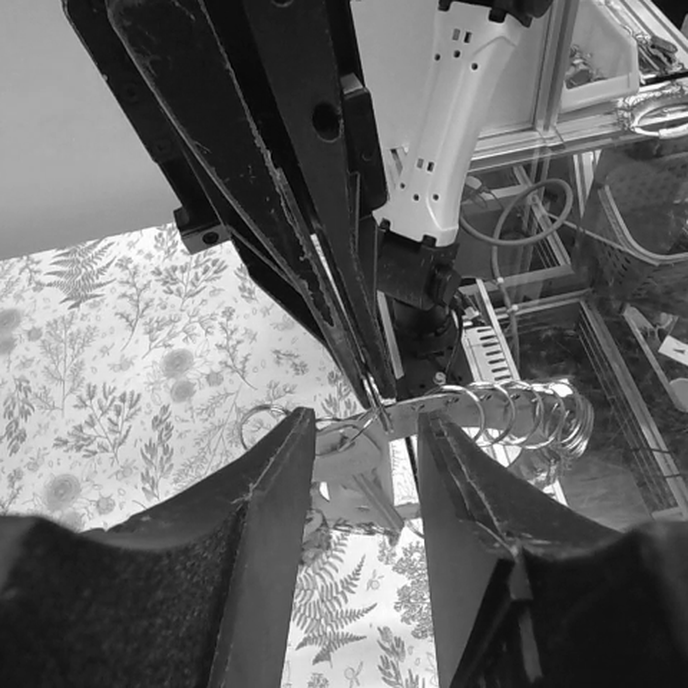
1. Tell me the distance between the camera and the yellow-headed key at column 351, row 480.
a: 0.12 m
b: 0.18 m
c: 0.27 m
b
